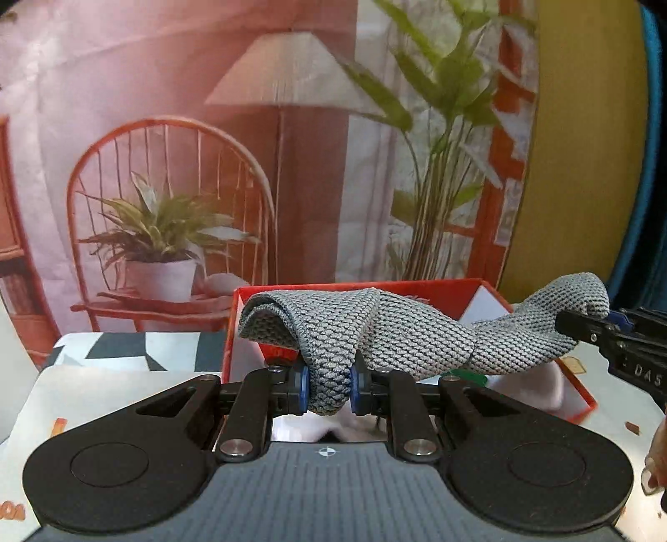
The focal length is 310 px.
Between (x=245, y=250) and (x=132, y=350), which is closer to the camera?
(x=132, y=350)

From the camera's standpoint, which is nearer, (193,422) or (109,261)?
(193,422)

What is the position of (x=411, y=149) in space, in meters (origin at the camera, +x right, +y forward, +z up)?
(0.136, 0.466, 0.214)

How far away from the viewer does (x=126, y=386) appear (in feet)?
1.04

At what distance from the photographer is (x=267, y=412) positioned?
0.07 meters

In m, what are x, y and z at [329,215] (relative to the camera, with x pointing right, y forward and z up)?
(0.001, 0.503, 0.105)

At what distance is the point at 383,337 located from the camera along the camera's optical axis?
0.15m

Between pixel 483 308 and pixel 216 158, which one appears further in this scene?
pixel 216 158

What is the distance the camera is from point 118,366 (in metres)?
0.34

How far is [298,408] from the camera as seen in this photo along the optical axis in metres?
0.09

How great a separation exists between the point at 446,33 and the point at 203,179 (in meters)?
0.46

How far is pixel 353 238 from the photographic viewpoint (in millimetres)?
532

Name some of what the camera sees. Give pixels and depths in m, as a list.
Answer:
- open red box (580,400): 0.183 m

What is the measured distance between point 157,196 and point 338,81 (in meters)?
0.33

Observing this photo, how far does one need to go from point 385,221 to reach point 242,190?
0.800 ft

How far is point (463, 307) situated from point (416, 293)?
76mm

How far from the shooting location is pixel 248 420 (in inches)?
2.67

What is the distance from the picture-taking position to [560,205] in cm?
52.7
